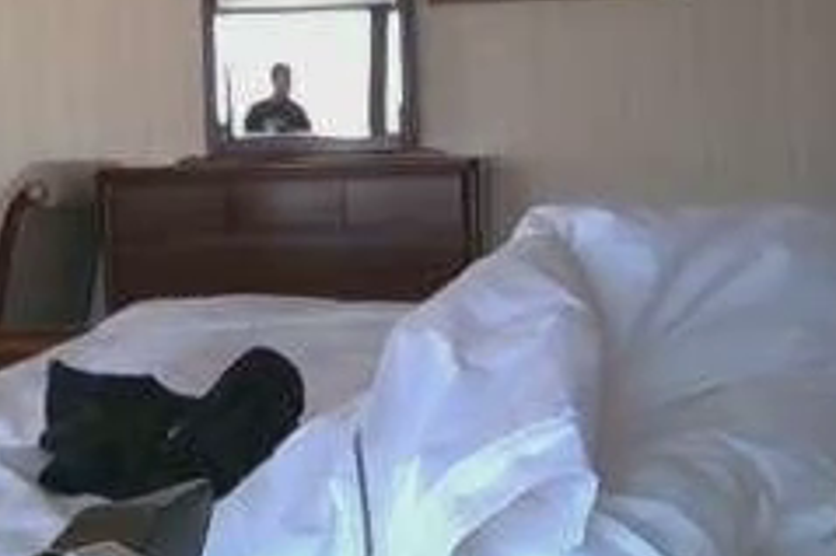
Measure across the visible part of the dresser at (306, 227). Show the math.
Actual size ~ 114.9 cm
Edges: (104, 234), (485, 221)
Size in the image = sqrt((485 - 104)**2 + (234 - 221)**2) = 381 px
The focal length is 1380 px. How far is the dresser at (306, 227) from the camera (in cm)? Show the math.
Distance = focal length * actual size / size in the image = 1380 * 114.9 / 381 = 416.2 cm
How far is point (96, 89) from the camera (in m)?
4.642
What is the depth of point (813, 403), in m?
1.245
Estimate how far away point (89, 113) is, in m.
4.647
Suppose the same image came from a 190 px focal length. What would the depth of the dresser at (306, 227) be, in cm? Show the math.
Distance = focal length * actual size / size in the image = 190 * 114.9 / 381 = 57.3 cm
